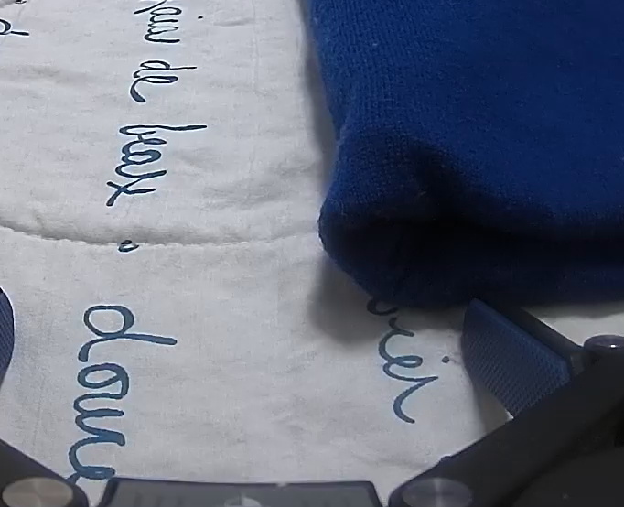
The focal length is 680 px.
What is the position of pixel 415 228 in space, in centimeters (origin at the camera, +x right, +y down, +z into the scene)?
(2.3, -0.5, 15.3)

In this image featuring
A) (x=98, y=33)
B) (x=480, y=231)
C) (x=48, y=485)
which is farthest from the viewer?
(x=98, y=33)

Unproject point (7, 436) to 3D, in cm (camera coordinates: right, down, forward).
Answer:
(-6.2, 4.0, 13.1)

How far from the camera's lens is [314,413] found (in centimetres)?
14.4

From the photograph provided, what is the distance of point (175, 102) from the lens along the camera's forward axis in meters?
0.21

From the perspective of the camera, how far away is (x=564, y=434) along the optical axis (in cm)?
8.0

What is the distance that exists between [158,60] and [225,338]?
4.60 inches

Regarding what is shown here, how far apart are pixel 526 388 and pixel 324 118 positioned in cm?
11.7

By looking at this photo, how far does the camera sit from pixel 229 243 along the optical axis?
0.571 feet

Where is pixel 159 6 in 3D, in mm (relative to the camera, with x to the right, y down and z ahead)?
(-59, -96, 252)

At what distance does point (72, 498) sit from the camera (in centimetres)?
6.5

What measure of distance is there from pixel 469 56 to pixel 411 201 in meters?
0.05

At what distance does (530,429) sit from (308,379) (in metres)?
0.07

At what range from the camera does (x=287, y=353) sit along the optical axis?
153 mm

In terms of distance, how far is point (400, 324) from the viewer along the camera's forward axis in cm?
16.1

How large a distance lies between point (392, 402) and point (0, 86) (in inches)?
6.46

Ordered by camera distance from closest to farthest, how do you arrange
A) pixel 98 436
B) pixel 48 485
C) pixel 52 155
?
pixel 48 485
pixel 98 436
pixel 52 155

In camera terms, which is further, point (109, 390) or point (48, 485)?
point (109, 390)

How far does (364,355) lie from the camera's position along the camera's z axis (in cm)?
15.5

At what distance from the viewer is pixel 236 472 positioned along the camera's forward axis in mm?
133

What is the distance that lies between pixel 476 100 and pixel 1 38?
0.585 feet

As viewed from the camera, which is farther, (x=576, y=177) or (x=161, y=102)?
(x=161, y=102)

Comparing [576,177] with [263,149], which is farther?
[263,149]
